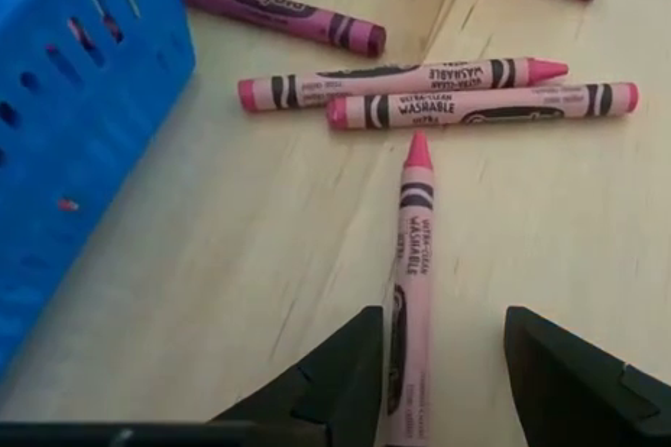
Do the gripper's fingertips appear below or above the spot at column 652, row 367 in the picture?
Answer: The gripper's fingertips appear above the spot at column 652, row 367 in the picture.
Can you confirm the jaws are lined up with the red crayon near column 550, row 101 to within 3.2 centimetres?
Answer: No.
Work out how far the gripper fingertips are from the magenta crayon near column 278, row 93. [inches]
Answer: Distance from the claw tips to the magenta crayon near column 278, row 93 is estimated at 3.0 inches.
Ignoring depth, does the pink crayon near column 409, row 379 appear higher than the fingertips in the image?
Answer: No.
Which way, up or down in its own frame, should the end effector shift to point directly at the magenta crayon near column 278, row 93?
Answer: In the gripper frame, the vertical direction toward the magenta crayon near column 278, row 93 is up.
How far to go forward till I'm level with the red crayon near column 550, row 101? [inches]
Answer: Depth-wise, along the approach, the red crayon near column 550, row 101 lies in front of the fingers by 1.4 inches.
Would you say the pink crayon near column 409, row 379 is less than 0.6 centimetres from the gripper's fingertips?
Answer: No.
